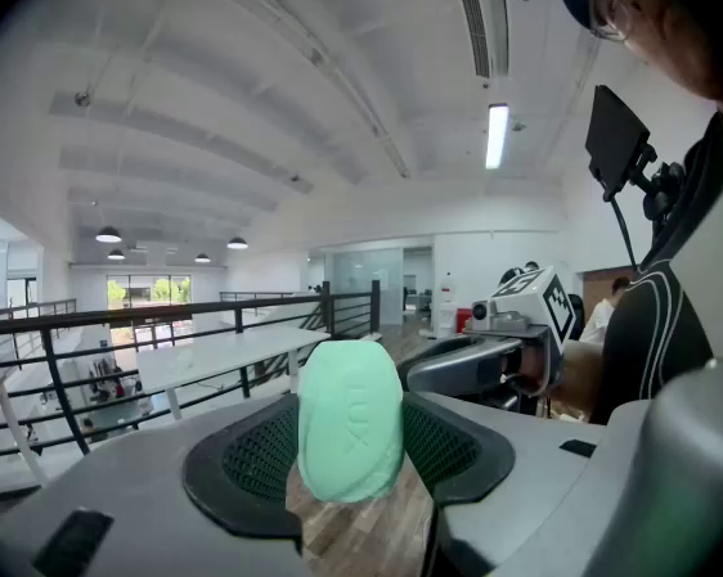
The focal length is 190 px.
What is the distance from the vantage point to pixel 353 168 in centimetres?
419.3

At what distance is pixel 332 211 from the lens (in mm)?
5085

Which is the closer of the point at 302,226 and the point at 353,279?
the point at 302,226

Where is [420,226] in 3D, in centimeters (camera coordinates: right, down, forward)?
(127.5, -134.7, 410.6)

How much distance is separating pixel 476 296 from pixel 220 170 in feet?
20.394

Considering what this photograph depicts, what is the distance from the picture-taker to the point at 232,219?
5960mm

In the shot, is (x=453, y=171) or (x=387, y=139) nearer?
(x=387, y=139)

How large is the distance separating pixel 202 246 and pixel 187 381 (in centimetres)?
833.5

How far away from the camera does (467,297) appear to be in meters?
3.631

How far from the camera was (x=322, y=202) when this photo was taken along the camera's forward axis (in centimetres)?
523.4

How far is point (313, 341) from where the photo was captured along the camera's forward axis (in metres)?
1.381

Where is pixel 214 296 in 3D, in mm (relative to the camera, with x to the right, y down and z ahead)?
(-6247, 255, 6991)

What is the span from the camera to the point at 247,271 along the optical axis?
6871 mm

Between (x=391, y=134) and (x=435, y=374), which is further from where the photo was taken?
(x=391, y=134)

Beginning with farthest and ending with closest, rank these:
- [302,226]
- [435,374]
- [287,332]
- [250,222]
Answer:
[250,222] > [302,226] > [287,332] > [435,374]

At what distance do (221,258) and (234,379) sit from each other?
7.579 meters

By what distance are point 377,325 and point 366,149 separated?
12.736 ft

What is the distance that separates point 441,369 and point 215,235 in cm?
852.7

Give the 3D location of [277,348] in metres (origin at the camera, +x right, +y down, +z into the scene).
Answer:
(-0.546, 0.392, 1.157)

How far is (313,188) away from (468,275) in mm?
4687

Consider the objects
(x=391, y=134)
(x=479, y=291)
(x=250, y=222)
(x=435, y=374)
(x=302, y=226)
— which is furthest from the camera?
(x=250, y=222)

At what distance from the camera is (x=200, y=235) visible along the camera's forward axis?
19.148 feet

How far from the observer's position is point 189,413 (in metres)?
1.131
